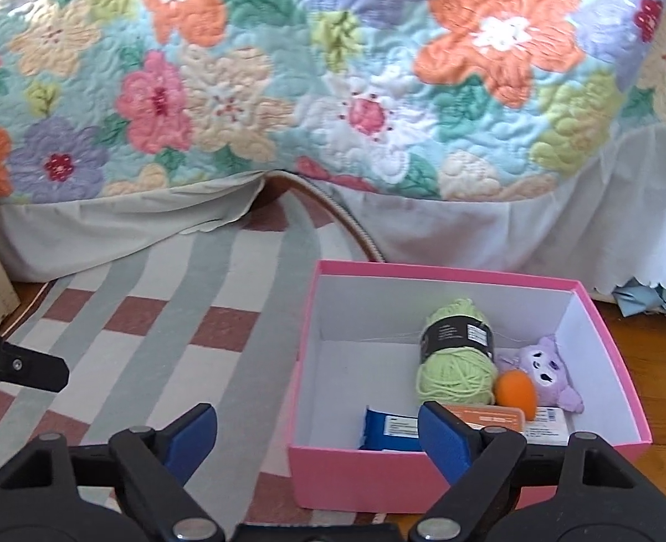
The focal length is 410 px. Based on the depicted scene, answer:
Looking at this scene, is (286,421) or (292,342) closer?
(286,421)

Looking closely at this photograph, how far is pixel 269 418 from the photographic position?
377mm

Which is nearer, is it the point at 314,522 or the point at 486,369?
the point at 314,522

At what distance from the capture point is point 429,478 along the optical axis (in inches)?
9.90

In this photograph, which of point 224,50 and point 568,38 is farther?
point 224,50

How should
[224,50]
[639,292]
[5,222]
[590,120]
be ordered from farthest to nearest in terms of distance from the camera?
[5,222], [639,292], [224,50], [590,120]

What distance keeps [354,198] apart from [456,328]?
0.19 metres

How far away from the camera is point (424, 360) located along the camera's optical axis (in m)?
0.37

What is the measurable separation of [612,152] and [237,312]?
19.41 inches

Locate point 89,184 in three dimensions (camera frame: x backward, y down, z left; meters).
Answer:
(-0.523, -0.136, 0.354)

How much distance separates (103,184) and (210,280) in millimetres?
223

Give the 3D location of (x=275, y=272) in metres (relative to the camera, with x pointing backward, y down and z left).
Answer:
(-0.543, 0.002, 0.076)

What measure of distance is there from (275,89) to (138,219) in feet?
0.99

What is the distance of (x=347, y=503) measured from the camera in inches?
11.30

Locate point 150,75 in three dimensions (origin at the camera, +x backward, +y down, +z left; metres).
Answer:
(-0.478, -0.272, 0.242)

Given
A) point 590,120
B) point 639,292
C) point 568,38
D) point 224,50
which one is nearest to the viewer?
point 568,38

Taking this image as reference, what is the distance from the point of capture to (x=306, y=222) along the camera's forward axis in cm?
55.7

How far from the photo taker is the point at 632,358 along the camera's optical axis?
0.43m

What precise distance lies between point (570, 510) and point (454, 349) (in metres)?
0.31

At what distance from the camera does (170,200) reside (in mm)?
554

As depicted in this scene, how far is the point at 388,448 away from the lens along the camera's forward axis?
32.6 cm

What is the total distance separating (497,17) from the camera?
33.0 centimetres

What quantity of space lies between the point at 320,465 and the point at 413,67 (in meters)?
0.35
